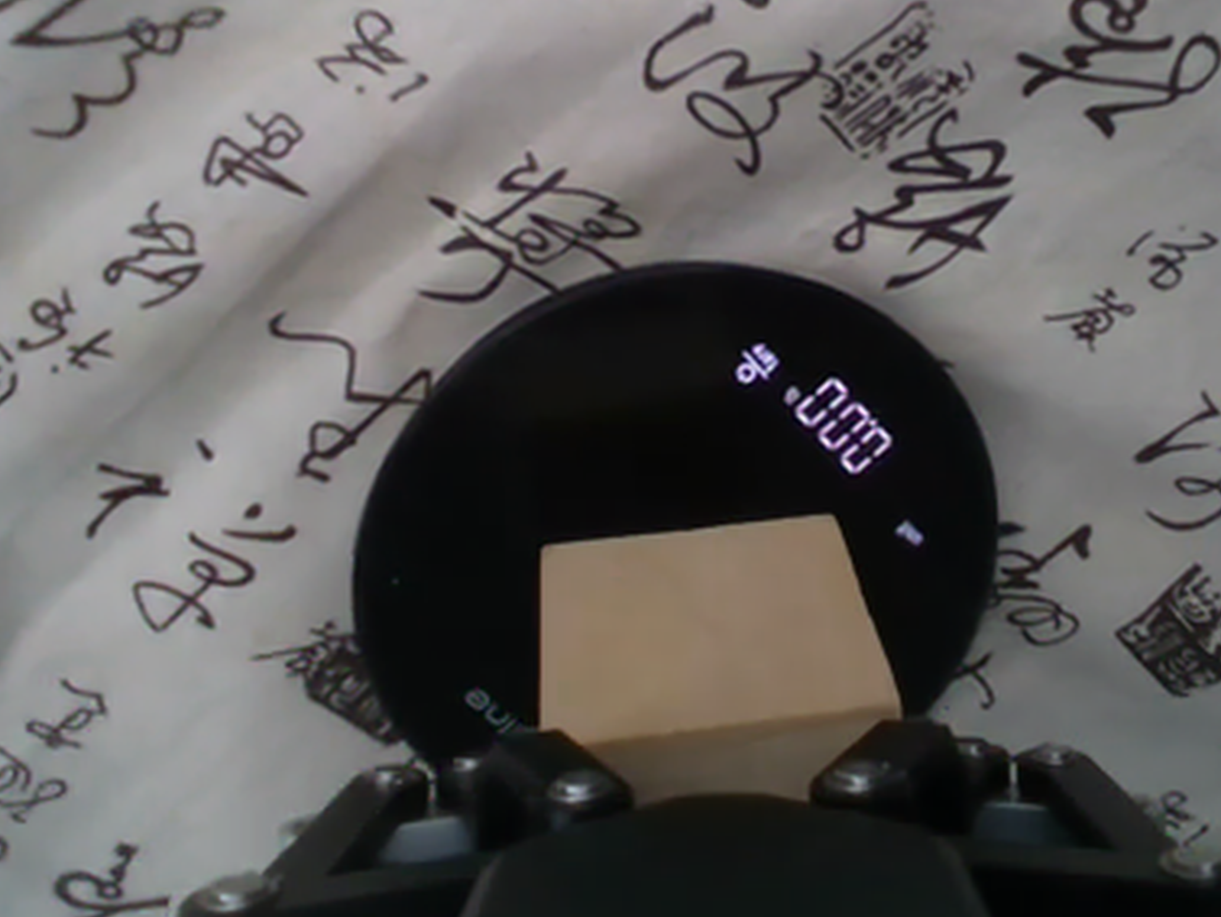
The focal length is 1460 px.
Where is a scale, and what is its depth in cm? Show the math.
Location: (691, 400)
Edges: (360, 534), (988, 469)
Apparent size = sqrt((988 - 360)^2 + (534 - 469)^2) = 631 px
True size: about 13.7 cm
Depth = focal length * true size / apparent size = 1460 * 13.7 / 631 = 31.7 cm
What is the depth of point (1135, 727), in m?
0.39
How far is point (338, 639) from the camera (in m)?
0.33
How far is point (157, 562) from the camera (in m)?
0.32
